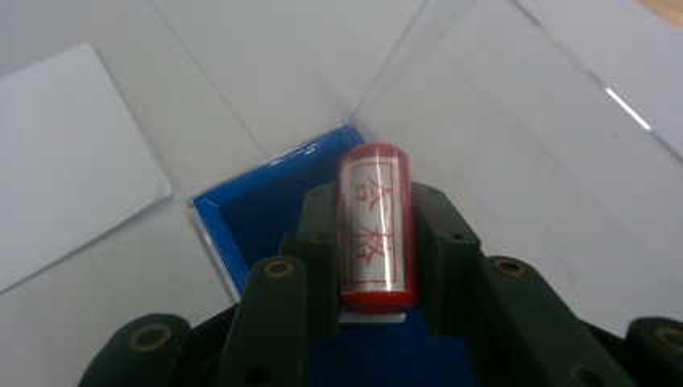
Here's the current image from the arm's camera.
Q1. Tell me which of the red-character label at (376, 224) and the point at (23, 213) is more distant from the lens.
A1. point at (23, 213)

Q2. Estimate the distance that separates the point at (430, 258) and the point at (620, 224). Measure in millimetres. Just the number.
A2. 168

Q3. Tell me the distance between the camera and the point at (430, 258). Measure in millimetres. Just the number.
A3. 79

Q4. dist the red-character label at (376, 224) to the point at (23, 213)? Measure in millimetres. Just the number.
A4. 164

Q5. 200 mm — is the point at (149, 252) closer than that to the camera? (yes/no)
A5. yes

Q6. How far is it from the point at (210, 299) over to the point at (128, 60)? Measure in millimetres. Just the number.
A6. 144

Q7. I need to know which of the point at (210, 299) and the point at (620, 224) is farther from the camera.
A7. point at (620, 224)

